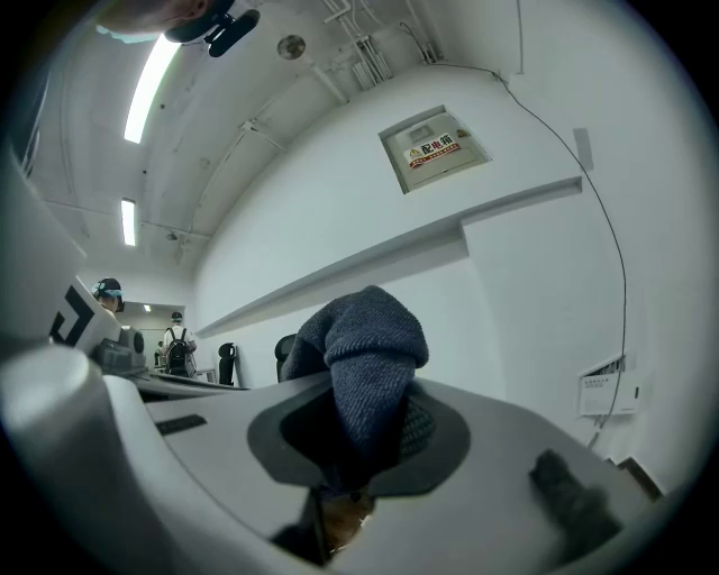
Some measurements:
Q1. Judging by depth only, is the spot at column 302, row 264 nearer to the viewer than the grey-blue knit fabric at column 371, row 365? (yes/no)
A1. No

Q2. please estimate depth for the spot at column 481, row 319
A2. Estimated at 26.2in.

Q3. Not the pixel distance, the real one: how far is the grey-blue knit fabric at column 371, row 365 from the sign at column 438, row 147?
A3. approx 43.5in

Q4. what depth is the sign at column 438, row 147 at
A4. Around 28.4in.

Q5. If you stretched a string from the spot at column 481, row 319 straight to the spot at column 354, row 233, how long would it be?
A5. Around 29.4in.

Q6. does the spot at column 354, row 233 sit closer to the lens than the spot at column 281, row 240 does
(yes/no)
A6. Yes

